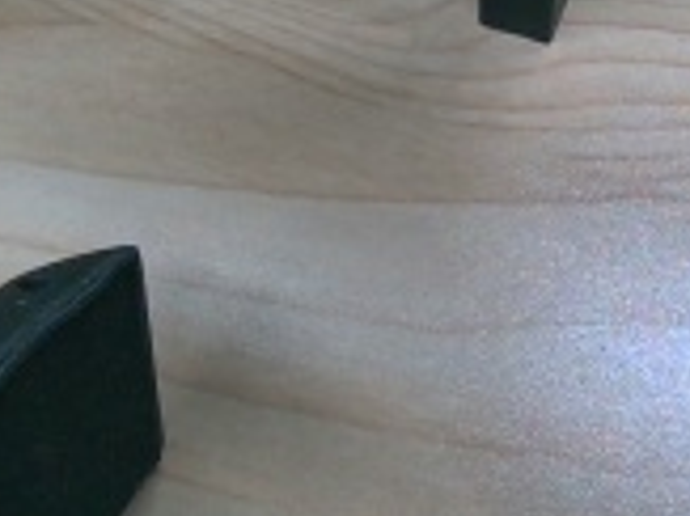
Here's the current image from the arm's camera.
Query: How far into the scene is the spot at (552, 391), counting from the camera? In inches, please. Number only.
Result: 5.4
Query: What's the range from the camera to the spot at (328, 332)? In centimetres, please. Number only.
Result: 14.6
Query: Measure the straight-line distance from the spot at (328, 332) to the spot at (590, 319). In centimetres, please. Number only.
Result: 4.1
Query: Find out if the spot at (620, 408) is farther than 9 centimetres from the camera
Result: yes
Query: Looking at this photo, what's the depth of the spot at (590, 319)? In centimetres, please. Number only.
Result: 13.9
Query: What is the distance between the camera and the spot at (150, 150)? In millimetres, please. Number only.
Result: 164
